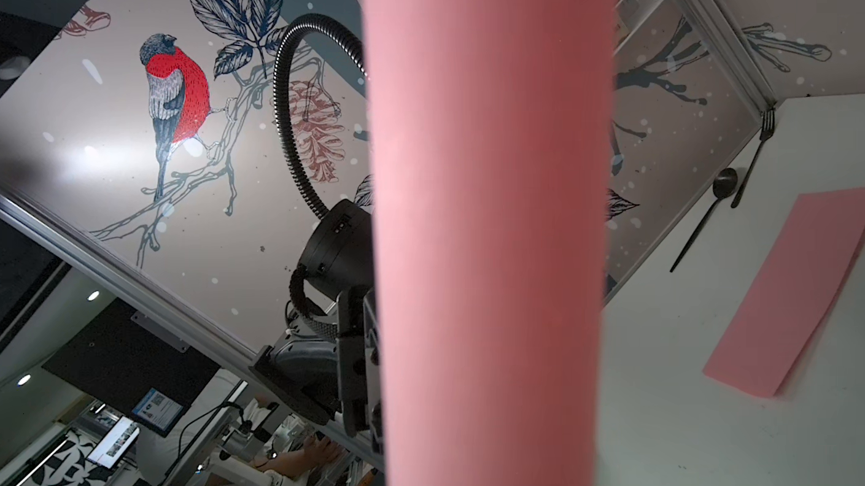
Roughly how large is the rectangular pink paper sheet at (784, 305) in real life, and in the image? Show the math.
Actual size ≈ 30.0 cm
Opposite edges: (738, 388), (848, 190)
Size in pixels = √((848 − 738)² + (388 − 190)²) = 227 px
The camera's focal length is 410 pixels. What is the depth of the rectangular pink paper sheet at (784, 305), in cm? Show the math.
Distance from the camera = focal length × actual size ÷ size in pixels = 410 × 30.0 ÷ 227 = 54.2 cm
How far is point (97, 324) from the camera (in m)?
0.753
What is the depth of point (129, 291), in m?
0.670
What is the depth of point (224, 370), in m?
0.876
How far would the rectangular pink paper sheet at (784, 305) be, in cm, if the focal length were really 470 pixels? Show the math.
Distance from the camera = focal length × actual size ÷ size in pixels = 470 × 30.0 ÷ 227 = 62.1 cm
